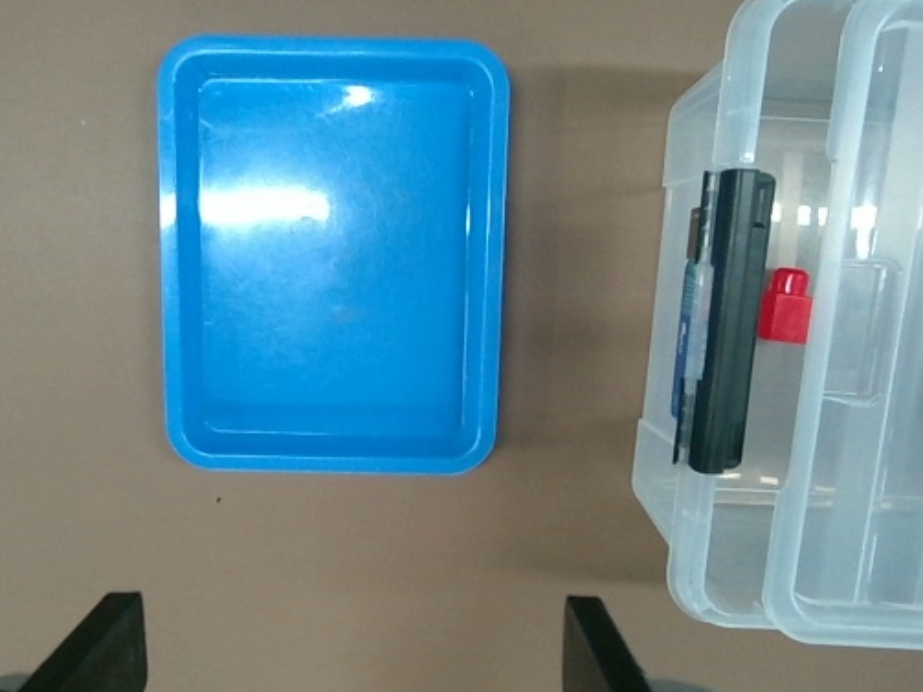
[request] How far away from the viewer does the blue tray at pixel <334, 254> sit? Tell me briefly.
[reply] The blue tray at pixel <334, 254> has a depth from the camera of 57.4 centimeters.
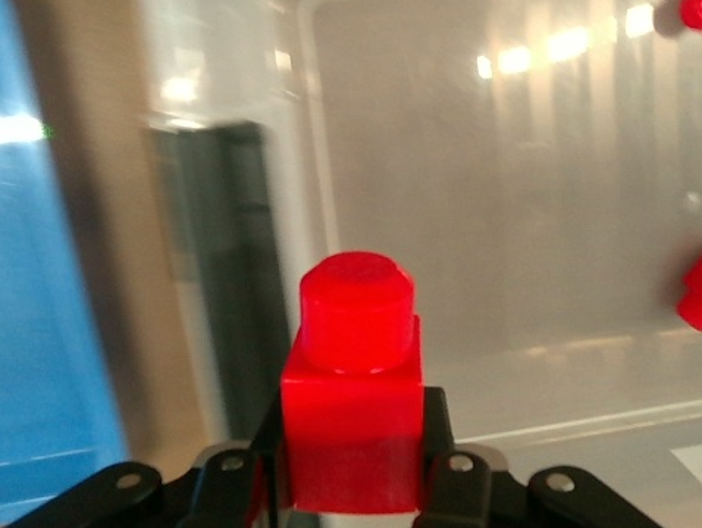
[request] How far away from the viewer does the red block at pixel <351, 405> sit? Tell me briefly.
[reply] The red block at pixel <351, 405> has a depth from the camera of 12.3 centimeters.
